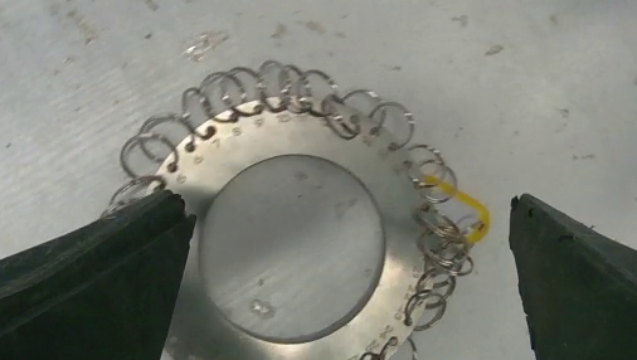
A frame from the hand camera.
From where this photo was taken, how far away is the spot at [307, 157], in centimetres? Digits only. 26
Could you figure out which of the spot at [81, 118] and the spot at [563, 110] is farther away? spot at [563, 110]
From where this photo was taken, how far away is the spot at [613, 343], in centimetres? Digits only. 8
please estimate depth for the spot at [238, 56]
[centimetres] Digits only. 25
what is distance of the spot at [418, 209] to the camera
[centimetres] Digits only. 27
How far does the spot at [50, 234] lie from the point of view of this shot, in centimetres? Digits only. 24
